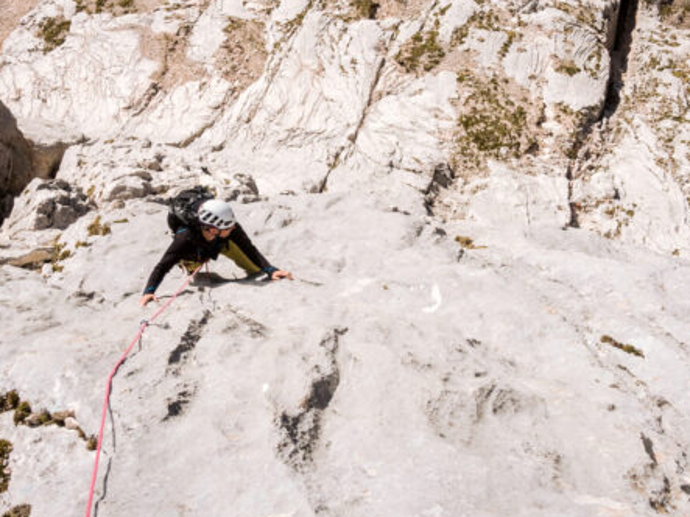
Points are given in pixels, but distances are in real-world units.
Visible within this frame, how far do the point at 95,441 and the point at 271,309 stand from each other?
177 inches

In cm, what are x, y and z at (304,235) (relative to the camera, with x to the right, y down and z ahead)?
(-122, -69, 1757)

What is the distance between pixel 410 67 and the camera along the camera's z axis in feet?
98.8

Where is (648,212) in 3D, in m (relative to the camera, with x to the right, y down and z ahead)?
(13.50, -2.03, 24.67)

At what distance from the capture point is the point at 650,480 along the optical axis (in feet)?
28.2

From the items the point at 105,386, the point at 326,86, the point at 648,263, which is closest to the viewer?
the point at 105,386

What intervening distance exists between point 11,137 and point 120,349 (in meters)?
20.6

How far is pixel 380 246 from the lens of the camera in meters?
16.2

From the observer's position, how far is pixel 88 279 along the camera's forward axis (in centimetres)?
1604

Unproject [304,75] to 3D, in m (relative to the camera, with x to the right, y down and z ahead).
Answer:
(-2.17, -10.03, 31.45)

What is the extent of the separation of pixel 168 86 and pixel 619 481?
103ft

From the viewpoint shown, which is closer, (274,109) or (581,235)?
(581,235)

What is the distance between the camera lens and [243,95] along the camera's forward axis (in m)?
31.9

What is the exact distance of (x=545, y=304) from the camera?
13379 millimetres

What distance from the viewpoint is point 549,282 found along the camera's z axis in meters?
15.0

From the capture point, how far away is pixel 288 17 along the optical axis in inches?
1334

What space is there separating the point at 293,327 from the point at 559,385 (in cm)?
541

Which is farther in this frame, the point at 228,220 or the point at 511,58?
the point at 511,58

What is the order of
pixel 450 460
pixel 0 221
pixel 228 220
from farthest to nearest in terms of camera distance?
pixel 0 221 → pixel 228 220 → pixel 450 460

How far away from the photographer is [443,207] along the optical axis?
84.7 ft

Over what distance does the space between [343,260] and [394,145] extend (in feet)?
44.1

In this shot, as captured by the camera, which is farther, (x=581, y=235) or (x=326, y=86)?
(x=326, y=86)

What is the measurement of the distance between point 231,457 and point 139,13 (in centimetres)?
3508
